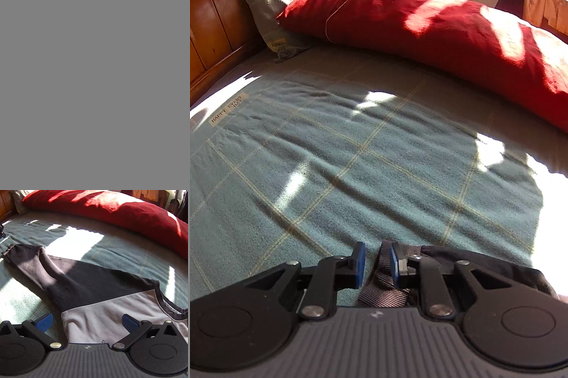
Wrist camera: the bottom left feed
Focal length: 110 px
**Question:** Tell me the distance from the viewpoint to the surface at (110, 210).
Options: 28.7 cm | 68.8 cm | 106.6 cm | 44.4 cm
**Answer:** 44.4 cm

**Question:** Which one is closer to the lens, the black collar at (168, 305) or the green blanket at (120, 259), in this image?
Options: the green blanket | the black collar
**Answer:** the black collar

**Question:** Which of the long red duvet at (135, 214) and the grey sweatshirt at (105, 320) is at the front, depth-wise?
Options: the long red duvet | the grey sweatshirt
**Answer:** the grey sweatshirt

